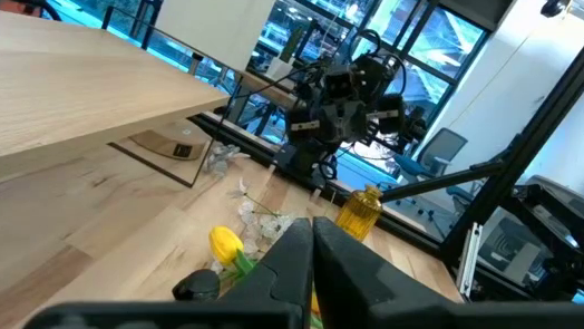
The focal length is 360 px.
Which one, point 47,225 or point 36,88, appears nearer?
point 36,88

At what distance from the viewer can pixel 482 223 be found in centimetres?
73.3

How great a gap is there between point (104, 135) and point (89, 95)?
0.176 ft

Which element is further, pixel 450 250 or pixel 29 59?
pixel 450 250

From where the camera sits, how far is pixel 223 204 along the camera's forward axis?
51.9 centimetres

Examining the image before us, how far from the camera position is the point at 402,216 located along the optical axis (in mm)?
817

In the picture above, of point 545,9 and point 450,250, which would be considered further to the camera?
point 545,9

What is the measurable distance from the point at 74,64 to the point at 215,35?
25.8 centimetres

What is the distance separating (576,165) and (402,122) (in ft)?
10.490

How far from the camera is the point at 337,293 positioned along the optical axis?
0.076 metres

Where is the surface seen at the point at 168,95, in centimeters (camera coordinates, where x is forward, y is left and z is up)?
(35.2, 12.1, 6.8)

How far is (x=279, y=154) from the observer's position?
2.561ft

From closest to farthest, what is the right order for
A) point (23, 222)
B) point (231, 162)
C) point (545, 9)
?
point (23, 222) < point (231, 162) < point (545, 9)

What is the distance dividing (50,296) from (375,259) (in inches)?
11.48

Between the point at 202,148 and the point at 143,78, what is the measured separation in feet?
0.876

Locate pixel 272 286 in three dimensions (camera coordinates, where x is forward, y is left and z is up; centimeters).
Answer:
(6.4, 0.4, -2.2)

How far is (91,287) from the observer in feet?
0.962

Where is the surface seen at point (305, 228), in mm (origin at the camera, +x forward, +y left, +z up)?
(93, -4, -16)

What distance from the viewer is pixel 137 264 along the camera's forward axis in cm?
34.0

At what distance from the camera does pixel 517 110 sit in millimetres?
3281

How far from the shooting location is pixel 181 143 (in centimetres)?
58.2

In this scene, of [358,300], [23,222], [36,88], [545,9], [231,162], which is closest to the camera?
[358,300]

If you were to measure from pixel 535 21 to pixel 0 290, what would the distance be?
3983mm
